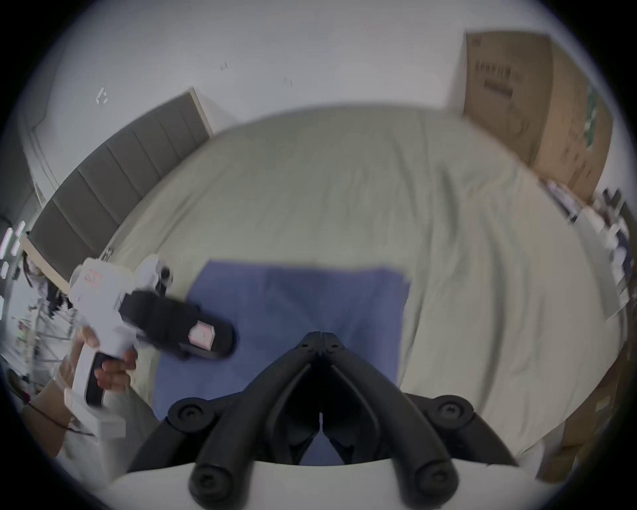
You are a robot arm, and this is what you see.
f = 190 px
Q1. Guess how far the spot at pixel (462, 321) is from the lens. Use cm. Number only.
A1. 14.9

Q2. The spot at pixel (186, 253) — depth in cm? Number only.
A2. 27.8

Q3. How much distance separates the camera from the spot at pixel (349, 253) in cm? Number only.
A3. 22.0

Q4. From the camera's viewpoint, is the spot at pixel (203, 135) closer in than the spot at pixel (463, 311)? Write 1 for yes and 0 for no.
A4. 0

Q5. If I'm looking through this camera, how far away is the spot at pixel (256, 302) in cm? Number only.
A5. 19.7

